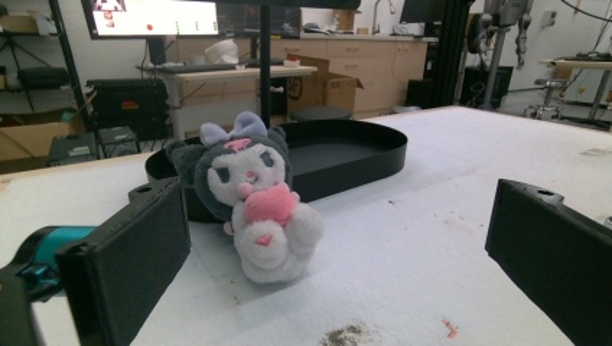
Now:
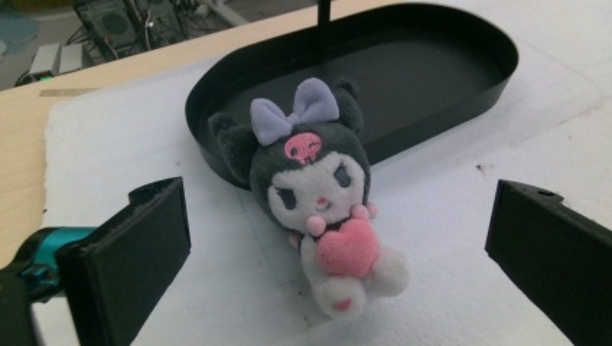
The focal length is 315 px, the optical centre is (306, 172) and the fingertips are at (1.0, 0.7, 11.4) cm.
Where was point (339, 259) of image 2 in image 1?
[262, 203]
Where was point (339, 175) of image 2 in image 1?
[264, 157]
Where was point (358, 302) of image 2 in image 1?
[279, 238]
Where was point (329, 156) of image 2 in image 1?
[257, 145]
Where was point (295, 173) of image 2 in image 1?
[230, 155]
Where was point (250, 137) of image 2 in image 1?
[198, 150]
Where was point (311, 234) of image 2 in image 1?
[240, 198]
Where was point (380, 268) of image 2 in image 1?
[296, 212]
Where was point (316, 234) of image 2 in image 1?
[245, 195]
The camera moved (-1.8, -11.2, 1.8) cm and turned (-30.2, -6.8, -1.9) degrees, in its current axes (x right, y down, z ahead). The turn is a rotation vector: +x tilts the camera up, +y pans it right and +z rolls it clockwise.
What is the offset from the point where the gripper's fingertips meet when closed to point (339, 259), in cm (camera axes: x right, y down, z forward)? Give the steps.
In image 1: (262, 203)
Lens distortion: small
Without the rotation = (262, 203) rotated by (30.2, 6.8, 1.9) degrees = (300, 27)
Shift in y = 27 - 259 = -232 px
Pixels from centre = 27 - 172 = -145 px
Depth = (focal length × move down - pixels from centre × move ahead) / shift = (315 × (-11.2) - (-145) × 1.8) / (-232) = (-3528 - (-261)) / (-232) = -3267 / (-232) = 14.1 cm
Right of the camera = (x - centre x) × depth / focal length = (339 - 306) × 14.1 / 315 = 1.5 cm
Down from the camera = (y - centre y) × depth / focal length = (259 - 172) × 14.1 / 315 = 3.9 cm
From the fingertips = (right, down, depth) - fingertips = (1.5, 3.9, 14.1) - (1.0, 0.7, 11.4) = (0.5, 3.2, 2.7) cm
Between the fingers? no
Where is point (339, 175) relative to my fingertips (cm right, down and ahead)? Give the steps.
In image 1: (264, 157)
Lens distortion: small
Without the rotation = (264, 157) rotated by (30.2, 6.8, 1.9) degrees = (302, -32)
Shift in y = -32 - 175 = -207 px
Pixels from centre = -32 - 172 = -204 px
Depth = (focal length × move down - pixels from centre × move ahead) / shift = (315 × (-11.2) - (-204) × 1.8) / (-207) = (-3528 - (-367.2)) / (-207) = -3160.8 / (-207) = 15.3 cm
Right of the camera = (x - centre x) × depth / focal length = (339 - 306) × 15.3 / 315 = 1.6 cm
Down from the camera = (y - centre y) × depth / focal length = (175 - 172) × 15.3 / 315 = 0.1 cm
From the fingertips = (right, down, depth) - fingertips = (1.6, 0.1, 15.3) - (1.0, 0.7, 11.4) = (0.6, -0.6, 3.9) cm
Between the fingers? no
